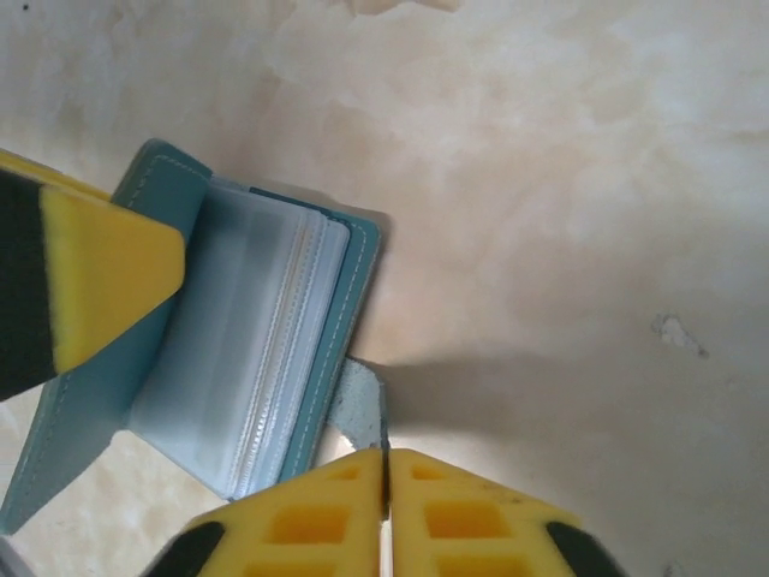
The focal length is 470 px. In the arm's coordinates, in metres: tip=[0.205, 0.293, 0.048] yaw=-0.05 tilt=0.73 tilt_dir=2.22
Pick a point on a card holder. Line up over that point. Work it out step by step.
Card holder: at (349, 289)
Spot straight below the gripper: (458, 435)
Gap right in the image ≈ -0.029 m
Gap up in the image ≈ 0.040 m
Image right, in the arm's axes = (cos(yaw), sin(yaw)) = (cos(-0.05), sin(-0.05)) = (0.999, -0.050)
Image up, in the arm's axes = (-sin(yaw), cos(yaw)) = (0.050, 0.999)
Move = gap right × image right + gap up × image up = -0.029 × (0.999, -0.050) + 0.040 × (0.050, 0.999) = (-0.027, 0.041) m
Goal = tip + move = (0.205, 0.293) + (-0.027, 0.041) = (0.178, 0.334) m
Distance to move = √((-0.027)² + 0.041²) = 0.049 m
Lined up before moving (within 0.02 m)? 0.049 ≥ 0.02, so no
